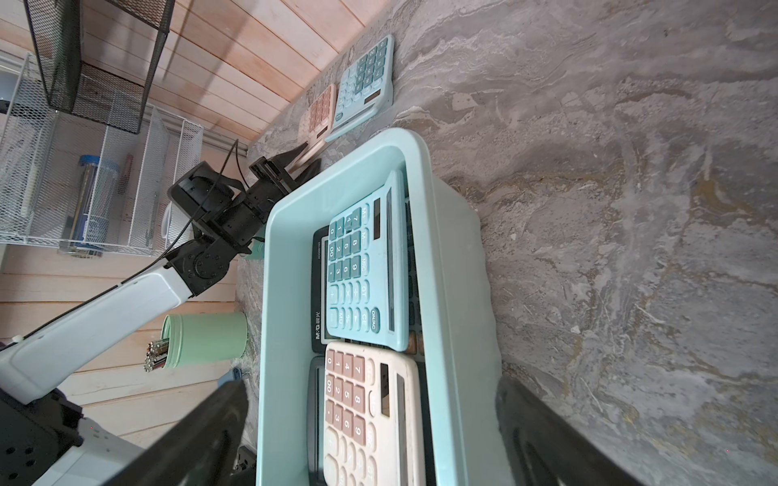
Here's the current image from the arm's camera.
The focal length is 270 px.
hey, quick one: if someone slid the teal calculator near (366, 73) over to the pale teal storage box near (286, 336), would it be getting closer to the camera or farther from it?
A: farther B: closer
B: closer
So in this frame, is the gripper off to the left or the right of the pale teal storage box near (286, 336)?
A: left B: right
B: right
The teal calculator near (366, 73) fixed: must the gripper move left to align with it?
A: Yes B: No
A: Yes
